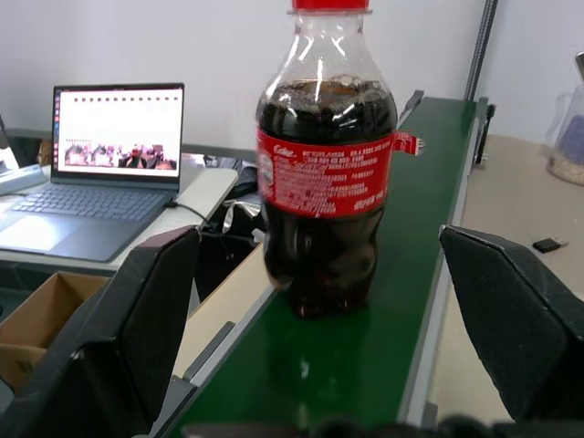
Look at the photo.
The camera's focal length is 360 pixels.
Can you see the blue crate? no
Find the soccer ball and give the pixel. can't see any soccer ball
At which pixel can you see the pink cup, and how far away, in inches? pink cup not found
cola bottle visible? yes
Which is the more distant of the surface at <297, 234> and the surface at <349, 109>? the surface at <297, 234>
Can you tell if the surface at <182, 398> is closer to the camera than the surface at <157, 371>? no
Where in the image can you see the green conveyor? <365, 337>
